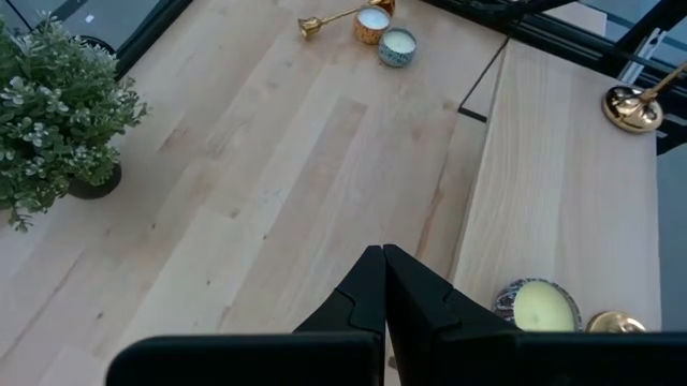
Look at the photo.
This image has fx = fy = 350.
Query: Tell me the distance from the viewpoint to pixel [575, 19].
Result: 701 millimetres.
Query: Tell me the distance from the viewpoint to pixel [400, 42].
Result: 577 millimetres.
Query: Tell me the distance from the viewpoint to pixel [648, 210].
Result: 366 millimetres.
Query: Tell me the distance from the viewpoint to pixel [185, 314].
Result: 395 millimetres.
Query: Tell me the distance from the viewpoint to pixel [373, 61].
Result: 587 millimetres.
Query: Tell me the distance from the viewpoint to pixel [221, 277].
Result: 417 millimetres.
